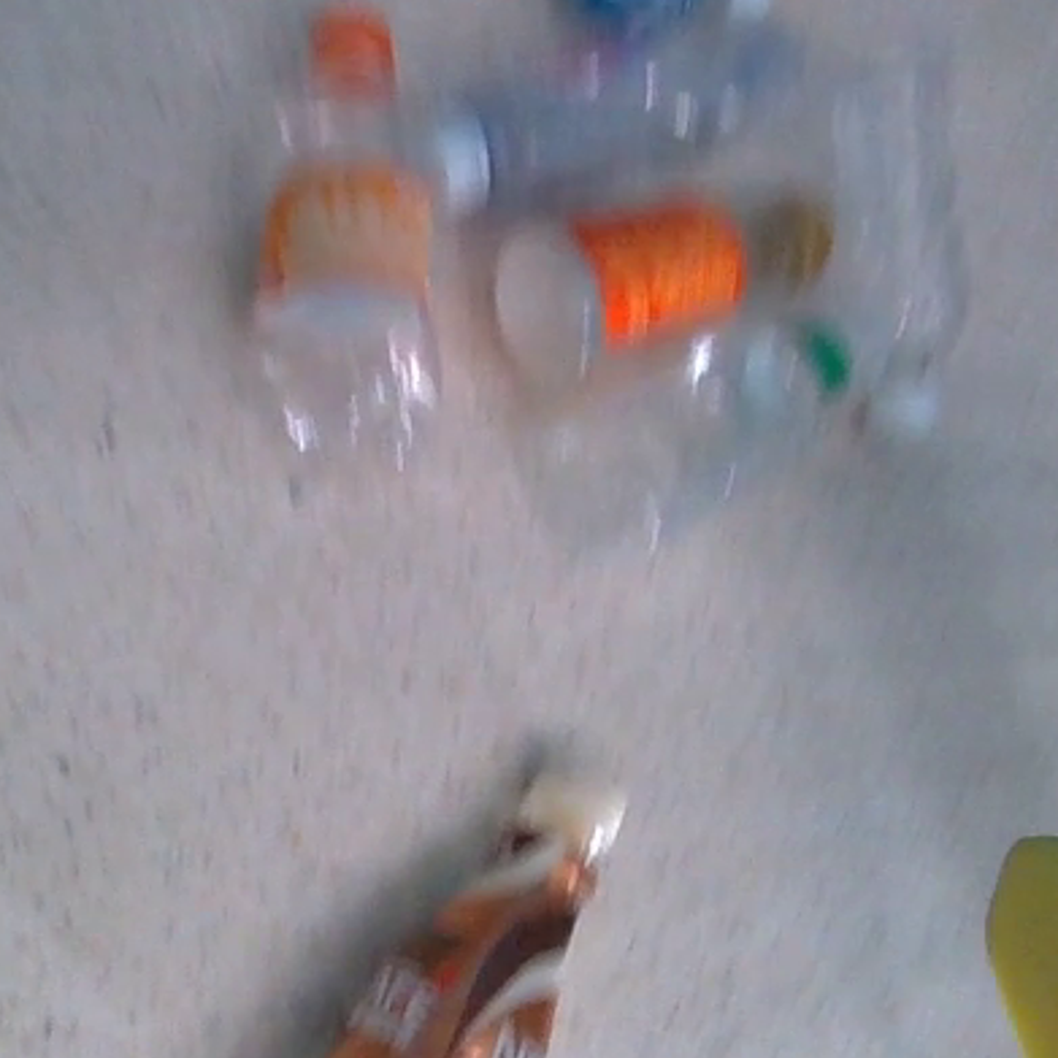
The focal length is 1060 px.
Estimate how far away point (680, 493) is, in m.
0.43
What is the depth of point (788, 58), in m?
0.51
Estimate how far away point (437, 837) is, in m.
0.36
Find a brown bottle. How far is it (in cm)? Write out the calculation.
Location: (458, 1013)
Endpoints: (402, 945), (549, 1031)
Span in the image = √((549 − 402)² + (1031 − 945)²) = 170 px
Real span ≈ 5.0 cm
Depth = focal length × real span / span in the image = 1060 × 5.0 / 170 = 31.2 cm
